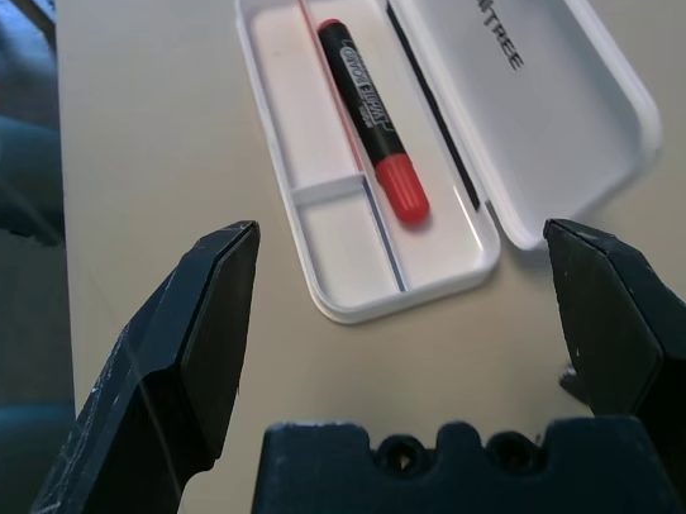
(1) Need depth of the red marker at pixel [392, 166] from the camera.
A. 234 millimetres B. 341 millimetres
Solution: A
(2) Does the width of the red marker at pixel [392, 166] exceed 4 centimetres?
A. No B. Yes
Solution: A
